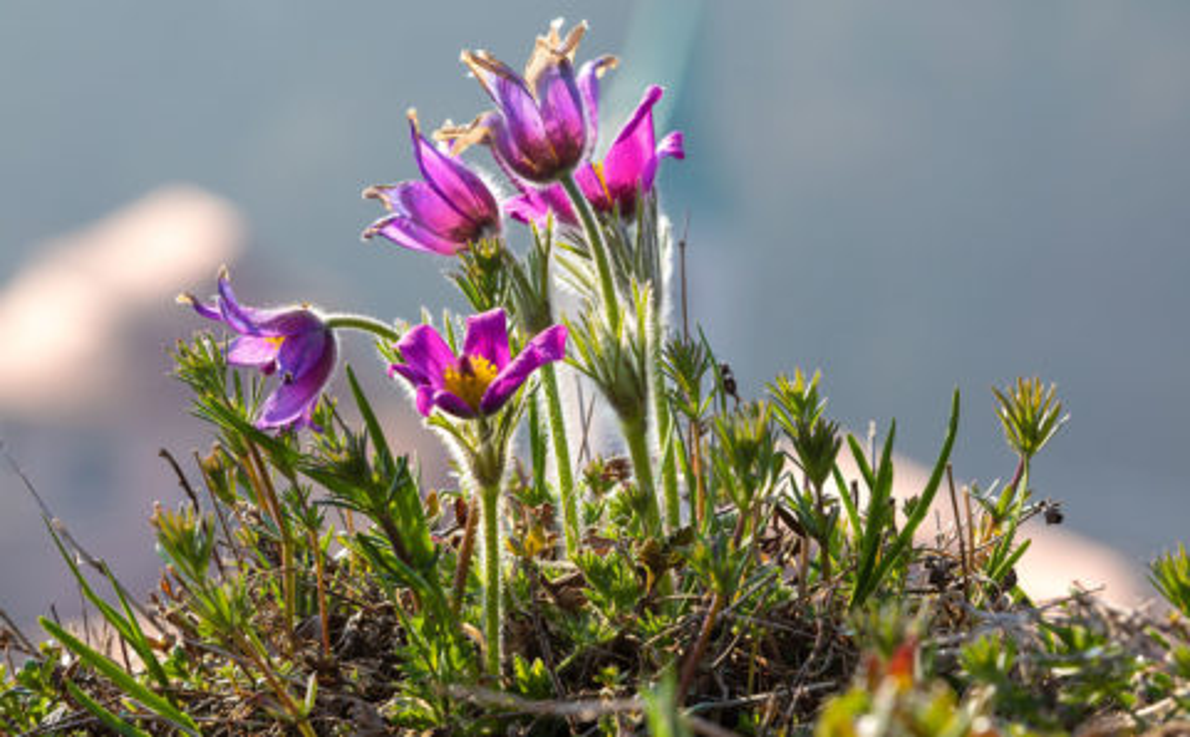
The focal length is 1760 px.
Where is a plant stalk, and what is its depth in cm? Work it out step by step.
Position in the image: (492, 579)
Edge pixels: (492, 485), (497, 678)
Size in pixels = sqrt((497 - 492)^2 + (678 - 485)^2) = 193 px
True size: about 5.4 cm
Depth = focal length * true size / size in pixels = 1760 * 5.4 / 193 = 49.2 cm
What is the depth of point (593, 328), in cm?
50.9
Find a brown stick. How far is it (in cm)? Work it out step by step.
Position in the image: (697, 648)
Edge pixels: (678, 703), (720, 594)
Size in pixels = sqrt((720 - 678)^2 + (703 - 594)^2) = 117 px
True size: about 3.0 cm
Depth = focal length * true size / size in pixels = 1760 * 3.0 / 117 = 45.1 cm
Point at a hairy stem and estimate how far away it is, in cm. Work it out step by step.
Position in the image: (561, 460)
Edge pixels: (549, 363), (573, 557)
Size in pixels = sqrt((573 - 549)^2 + (557 - 363)^2) = 195 px
True size: about 6.3 cm
Depth = focal length * true size / size in pixels = 1760 * 6.3 / 195 = 56.9 cm
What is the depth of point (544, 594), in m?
0.546
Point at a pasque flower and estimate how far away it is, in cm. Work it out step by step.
Position in the image: (608, 172)
Edge pixels: (524, 222), (680, 132)
Size in pixels = sqrt((680 - 524)^2 + (222 - 132)^2) = 180 px
True size: about 5.8 cm
Depth = focal length * true size / size in pixels = 1760 * 5.8 / 180 = 56.7 cm
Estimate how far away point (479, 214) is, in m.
0.562
